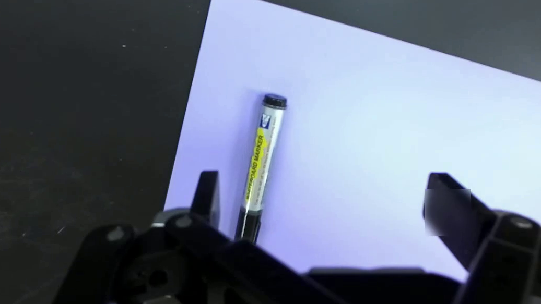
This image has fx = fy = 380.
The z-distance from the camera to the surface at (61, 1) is 24.3 centimetres.
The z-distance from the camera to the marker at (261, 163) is 28.0 centimetres.
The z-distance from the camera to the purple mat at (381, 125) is 30.2 centimetres.
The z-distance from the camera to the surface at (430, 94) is 29.7 centimetres.
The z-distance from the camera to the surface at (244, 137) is 29.2 centimetres.
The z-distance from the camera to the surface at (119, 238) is 10.3 centimetres.
